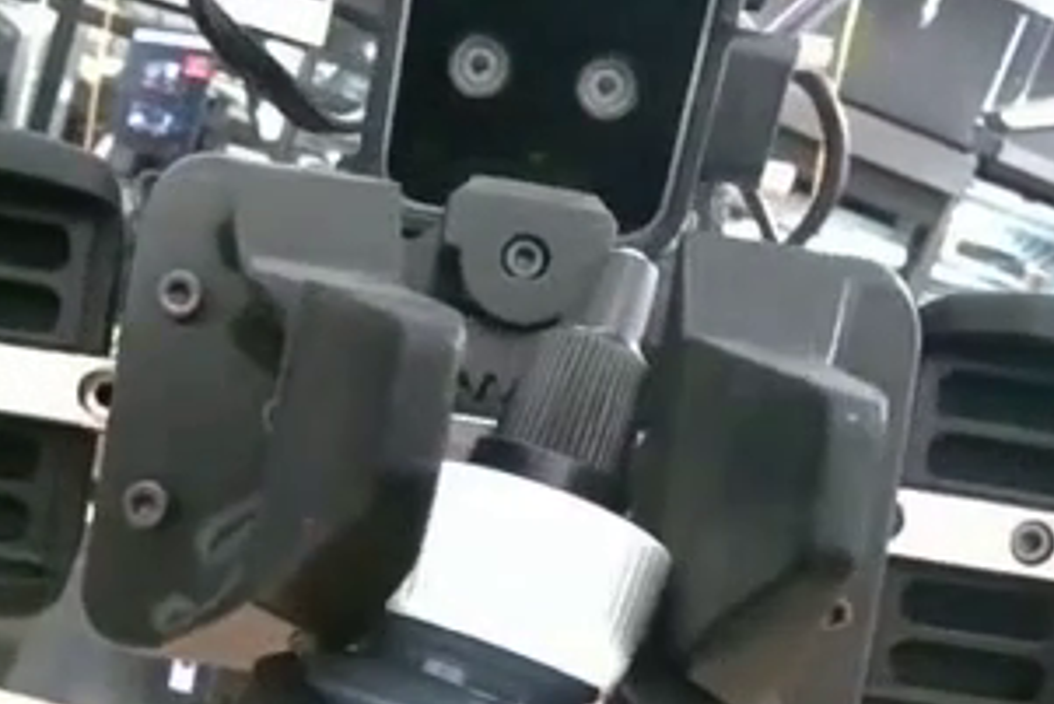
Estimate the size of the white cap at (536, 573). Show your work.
Actual span ≈ 2.0 cm
Edges: (428, 533), (651, 617)
Span in pixels = √((651 - 428)² + (617 - 533)²) = 238 px
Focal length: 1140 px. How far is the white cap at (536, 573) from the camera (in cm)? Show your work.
Depth = focal length · actual span / span in pixels = 1140 · 2.0 / 238 = 9.6 cm
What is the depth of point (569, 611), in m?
0.091
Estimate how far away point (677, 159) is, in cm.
16.0
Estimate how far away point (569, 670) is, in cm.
9.1
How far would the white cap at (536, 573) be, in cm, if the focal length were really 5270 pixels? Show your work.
Depth = focal length · actual span / span in pixels = 5270 · 2.0 / 238 = 44.3 cm
